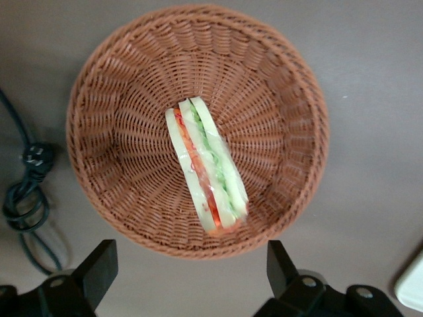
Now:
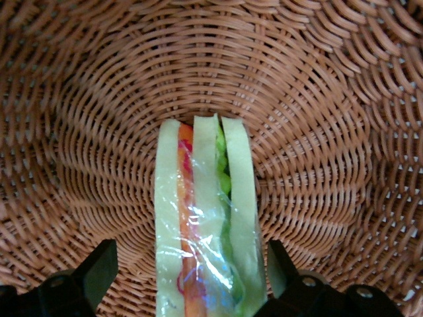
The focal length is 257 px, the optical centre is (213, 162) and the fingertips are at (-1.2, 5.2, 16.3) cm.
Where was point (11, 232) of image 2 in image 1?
[109, 196]
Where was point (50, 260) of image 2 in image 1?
[131, 211]
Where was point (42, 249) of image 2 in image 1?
[126, 206]
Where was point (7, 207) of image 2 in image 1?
[104, 184]
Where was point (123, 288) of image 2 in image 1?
[175, 223]
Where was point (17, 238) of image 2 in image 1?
[112, 200]
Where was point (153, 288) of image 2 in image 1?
[192, 219]
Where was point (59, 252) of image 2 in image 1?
[134, 207]
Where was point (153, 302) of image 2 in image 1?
[194, 226]
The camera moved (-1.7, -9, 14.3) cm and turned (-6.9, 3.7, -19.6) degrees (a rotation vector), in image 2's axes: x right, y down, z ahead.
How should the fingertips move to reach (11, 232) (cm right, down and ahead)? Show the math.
Same point in image 1: (109, 196)
Lens distortion: small
Corrected for the turn = (109, 196) rotated by (6.9, -3.7, 19.6) degrees = (89, 125)
Disparity in y = 125 − 232 = -107 px
Pixels from centre = 125 − 162 = -37 px
Depth = (focal length × move down − pixels from centre × move ahead) ÷ disparity = (257 × (-9) − (-37) × 14.3) ÷ (-107) = (-2313 − (-529.1)) ÷ (-107) = -1783.9 ÷ (-107) = 16.7 cm
Right of the camera = (x − centre x) × depth ÷ focal length = (11 − 213) × 16.7 ÷ 257 = -13.1 cm
Down from the camera = (y − centre y) × depth ÷ focal length = (232 − 162) × 16.7 ÷ 257 = 4.5 cm
From the fingertips = (right, down, depth) − fingertips = (-13.1, 4.5, 16.7) − (-1.2, 5.2, 16.3) = (-11.9, -0.7, 0.4) cm
Would the fingertips close on that exact spot? no
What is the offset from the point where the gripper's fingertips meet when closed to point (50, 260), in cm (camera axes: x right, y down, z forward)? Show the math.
Same point in image 1: (131, 211)
Lens distortion: small
Corrected for the turn = (131, 211) rotated by (6.9, -3.7, 19.6) degrees = (107, 147)
Disparity in y = 147 − 260 = -113 px
Pixels from centre = 147 − 162 = -15 px
Depth = (focal length × move down − pixels from centre × move ahead) ÷ disparity = (257 × (-9) − (-15) × 14.3) ÷ (-113) = (-2313 − (-214.5)) ÷ (-113) = -2098.5 ÷ (-113) = 18.6 cm
Right of the camera = (x − centre x) × depth ÷ focal length = (50 − 213) × 18.6 ÷ 257 = -11.8 cm
Down from the camera = (y − centre y) × depth ÷ focal length = (260 − 162) × 18.6 ÷ 257 = 7.1 cm
From the fingertips = (right, down, depth) − fingertips = (-11.8, 7.1, 18.6) − (-1.2, 5.2, 16.3) = (-10.6, 1.9, 2.3) cm
Would the fingertips close on that exact spot? no
